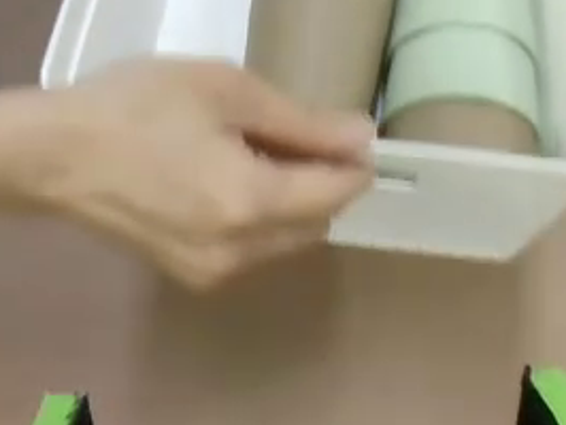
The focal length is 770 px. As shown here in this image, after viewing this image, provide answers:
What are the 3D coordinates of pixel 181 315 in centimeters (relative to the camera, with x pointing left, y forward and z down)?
(7.5, 57.3, 7.8)

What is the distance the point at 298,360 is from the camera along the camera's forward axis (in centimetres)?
55.6

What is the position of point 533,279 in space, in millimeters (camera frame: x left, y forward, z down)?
(-194, 576, 53)

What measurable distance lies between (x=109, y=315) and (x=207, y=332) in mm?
77

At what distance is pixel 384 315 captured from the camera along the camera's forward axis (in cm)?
56.9

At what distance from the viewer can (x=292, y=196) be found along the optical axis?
27.4 centimetres

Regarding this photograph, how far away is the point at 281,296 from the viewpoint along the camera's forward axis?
577 millimetres

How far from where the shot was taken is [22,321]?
0.573 meters

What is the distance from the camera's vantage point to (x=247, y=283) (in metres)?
0.582

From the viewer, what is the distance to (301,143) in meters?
0.288

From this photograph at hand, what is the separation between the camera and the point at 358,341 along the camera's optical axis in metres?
0.561

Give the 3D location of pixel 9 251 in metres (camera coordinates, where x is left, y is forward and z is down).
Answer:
(0.221, 0.598, 0.034)

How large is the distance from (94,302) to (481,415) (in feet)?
0.990

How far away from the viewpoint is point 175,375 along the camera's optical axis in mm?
553
